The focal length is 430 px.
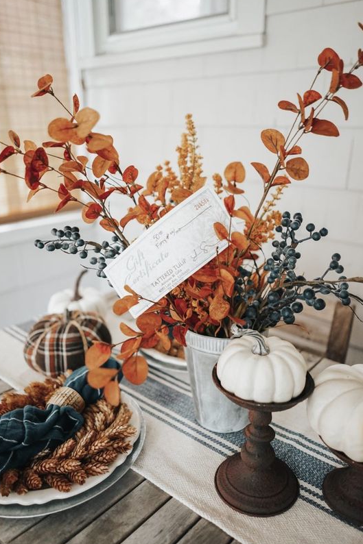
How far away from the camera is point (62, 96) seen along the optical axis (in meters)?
2.05

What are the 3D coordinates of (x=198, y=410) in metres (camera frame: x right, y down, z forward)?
(0.03, 0.25, 0.79)

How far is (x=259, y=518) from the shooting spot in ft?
2.00

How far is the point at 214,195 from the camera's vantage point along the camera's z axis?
63cm

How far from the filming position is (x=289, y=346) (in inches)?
24.4

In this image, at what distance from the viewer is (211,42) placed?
1.48 m

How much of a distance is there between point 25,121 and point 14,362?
1272mm

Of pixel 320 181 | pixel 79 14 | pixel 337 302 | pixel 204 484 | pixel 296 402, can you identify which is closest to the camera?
pixel 296 402

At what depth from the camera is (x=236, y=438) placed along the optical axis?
0.77 meters

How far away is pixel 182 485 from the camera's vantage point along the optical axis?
666 millimetres

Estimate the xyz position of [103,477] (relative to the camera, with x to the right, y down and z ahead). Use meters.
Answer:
(-0.12, 0.31, 0.64)

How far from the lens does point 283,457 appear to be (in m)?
0.74

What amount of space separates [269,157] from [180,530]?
120cm

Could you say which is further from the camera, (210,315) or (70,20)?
(70,20)

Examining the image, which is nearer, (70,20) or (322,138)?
(322,138)

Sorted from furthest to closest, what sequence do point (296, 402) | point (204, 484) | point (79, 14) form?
point (79, 14), point (204, 484), point (296, 402)

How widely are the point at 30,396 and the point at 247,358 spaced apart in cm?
43

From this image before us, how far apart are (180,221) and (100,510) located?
1.41 feet

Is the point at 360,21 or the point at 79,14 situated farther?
the point at 79,14

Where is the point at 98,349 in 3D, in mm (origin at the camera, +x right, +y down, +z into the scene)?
(-99, 93, 514)

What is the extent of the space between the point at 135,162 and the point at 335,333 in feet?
3.82

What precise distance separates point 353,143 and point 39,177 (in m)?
1.02

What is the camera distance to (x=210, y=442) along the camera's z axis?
0.76 metres
